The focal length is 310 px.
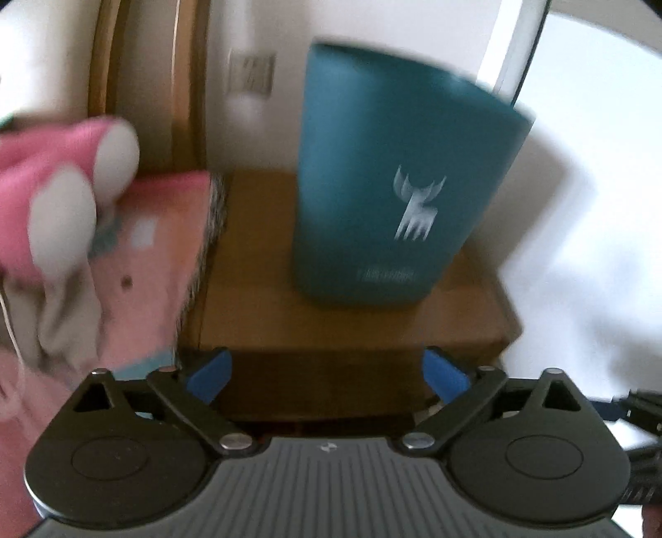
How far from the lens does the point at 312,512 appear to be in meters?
0.04

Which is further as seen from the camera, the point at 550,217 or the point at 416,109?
the point at 550,217

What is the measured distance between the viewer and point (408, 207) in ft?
0.87

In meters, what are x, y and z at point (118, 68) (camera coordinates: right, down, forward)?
(-0.325, -0.325, 0.314)

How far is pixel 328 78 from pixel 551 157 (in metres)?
0.42

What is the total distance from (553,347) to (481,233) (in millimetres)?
291

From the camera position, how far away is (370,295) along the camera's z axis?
379mm

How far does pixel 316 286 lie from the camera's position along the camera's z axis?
0.37m

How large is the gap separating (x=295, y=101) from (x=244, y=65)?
118mm

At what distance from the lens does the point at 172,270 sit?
14.53 inches

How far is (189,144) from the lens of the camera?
0.41m

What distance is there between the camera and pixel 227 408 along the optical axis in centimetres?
51.0

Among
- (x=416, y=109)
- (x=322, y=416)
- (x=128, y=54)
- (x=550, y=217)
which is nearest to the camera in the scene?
(x=416, y=109)

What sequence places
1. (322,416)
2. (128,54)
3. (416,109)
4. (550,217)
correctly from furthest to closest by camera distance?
(322,416)
(550,217)
(128,54)
(416,109)

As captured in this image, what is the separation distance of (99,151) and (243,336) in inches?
11.73

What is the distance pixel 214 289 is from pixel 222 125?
337 millimetres

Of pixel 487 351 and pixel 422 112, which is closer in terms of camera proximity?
pixel 422 112

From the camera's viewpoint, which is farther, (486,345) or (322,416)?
(322,416)

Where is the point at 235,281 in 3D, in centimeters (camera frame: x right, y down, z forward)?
(-11.8, 0.7, 39.3)

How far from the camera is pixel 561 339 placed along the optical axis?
0.37 m

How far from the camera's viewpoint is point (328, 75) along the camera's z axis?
0.634 ft

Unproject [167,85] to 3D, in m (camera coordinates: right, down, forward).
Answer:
(-0.237, -0.287, 0.351)

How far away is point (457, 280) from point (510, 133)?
11.53 inches
